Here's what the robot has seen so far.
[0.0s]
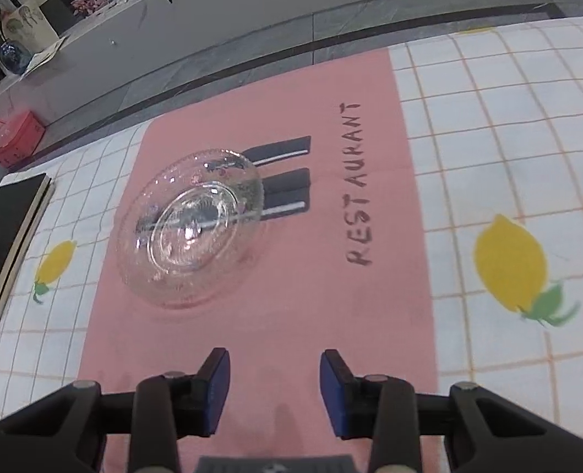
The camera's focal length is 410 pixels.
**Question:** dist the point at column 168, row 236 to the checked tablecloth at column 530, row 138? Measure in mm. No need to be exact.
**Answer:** 320 mm

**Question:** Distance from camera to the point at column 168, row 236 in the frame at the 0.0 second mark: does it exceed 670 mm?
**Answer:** no

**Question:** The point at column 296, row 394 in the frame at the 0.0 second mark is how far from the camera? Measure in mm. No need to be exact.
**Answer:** 247 mm

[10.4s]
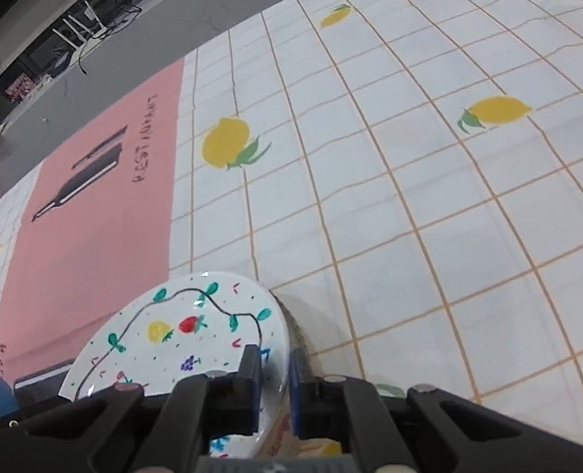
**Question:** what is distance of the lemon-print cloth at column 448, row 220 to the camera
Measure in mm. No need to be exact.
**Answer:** 218 mm

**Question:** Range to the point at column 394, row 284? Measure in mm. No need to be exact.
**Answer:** 213 mm

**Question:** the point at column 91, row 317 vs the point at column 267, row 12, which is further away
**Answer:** the point at column 267, row 12

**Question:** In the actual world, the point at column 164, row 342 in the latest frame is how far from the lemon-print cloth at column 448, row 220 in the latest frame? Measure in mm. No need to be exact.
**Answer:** 166 mm

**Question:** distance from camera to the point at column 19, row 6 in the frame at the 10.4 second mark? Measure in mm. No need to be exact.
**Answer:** 1303 mm

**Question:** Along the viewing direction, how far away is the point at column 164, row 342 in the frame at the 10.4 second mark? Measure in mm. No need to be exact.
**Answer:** 199 mm

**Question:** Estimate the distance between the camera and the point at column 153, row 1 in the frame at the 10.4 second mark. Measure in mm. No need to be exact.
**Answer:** 1345 mm

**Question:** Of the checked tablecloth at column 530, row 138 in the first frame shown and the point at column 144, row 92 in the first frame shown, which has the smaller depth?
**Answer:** the checked tablecloth at column 530, row 138 in the first frame shown

